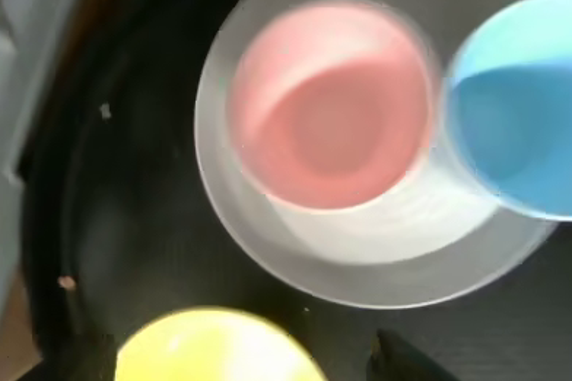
Q1. If the gripper swept sideways toward the pink cup at (329, 107), which of its sides, left or right, would the gripper reach last, as seen from the camera?
A1. right

Q2. If the gripper was sweeping rightward in the camera view to line up with the pink cup at (329, 107) and stopped now, which describes its error, stopped short or overshot?
A2. stopped short

